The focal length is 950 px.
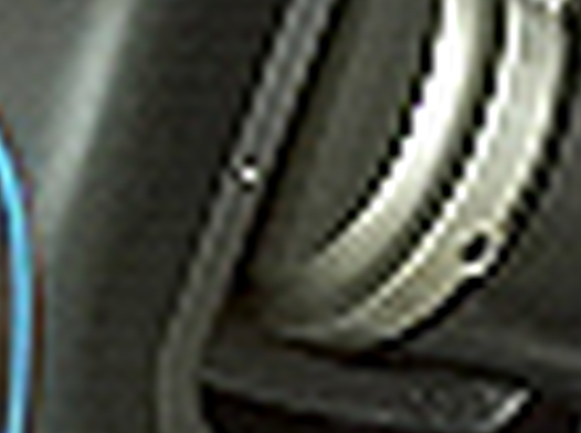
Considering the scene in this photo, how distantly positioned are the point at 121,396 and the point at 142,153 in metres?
0.06

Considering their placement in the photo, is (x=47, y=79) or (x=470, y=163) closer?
(x=470, y=163)

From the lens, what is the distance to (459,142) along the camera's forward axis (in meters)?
0.20

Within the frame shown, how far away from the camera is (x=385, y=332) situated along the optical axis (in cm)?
22.4

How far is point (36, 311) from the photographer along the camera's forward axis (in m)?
0.25

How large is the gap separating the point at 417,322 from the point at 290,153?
0.06m

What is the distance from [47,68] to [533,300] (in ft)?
0.43

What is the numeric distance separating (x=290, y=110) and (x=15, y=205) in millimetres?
69

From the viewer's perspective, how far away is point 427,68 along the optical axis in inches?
8.08

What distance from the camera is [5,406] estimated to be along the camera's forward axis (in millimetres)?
246

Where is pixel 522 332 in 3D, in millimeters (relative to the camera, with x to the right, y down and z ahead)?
(58, 29, 231)

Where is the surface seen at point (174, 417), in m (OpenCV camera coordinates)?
(-0.028, 0.050, 0.241)

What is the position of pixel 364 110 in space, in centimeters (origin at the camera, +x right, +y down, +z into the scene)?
(1.8, -2.5, 22.3)

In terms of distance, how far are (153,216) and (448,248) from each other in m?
0.08

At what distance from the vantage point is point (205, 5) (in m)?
0.25

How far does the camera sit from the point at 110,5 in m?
0.25

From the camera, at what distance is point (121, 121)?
0.25m

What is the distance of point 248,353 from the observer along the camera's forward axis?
311 millimetres

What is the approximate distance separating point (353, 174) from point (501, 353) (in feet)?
0.20
